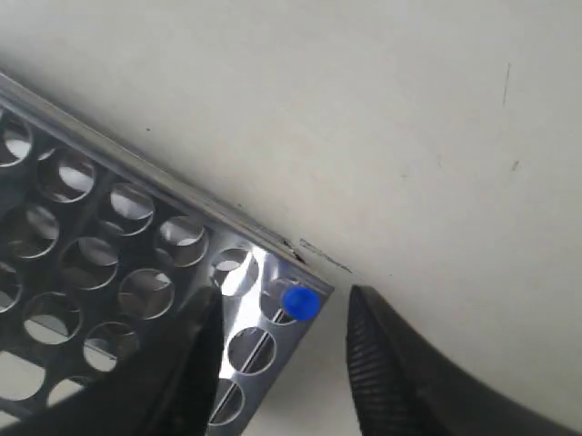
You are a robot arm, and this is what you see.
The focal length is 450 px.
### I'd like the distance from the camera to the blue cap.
~16.5 cm.

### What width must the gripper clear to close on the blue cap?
~1.4 cm.

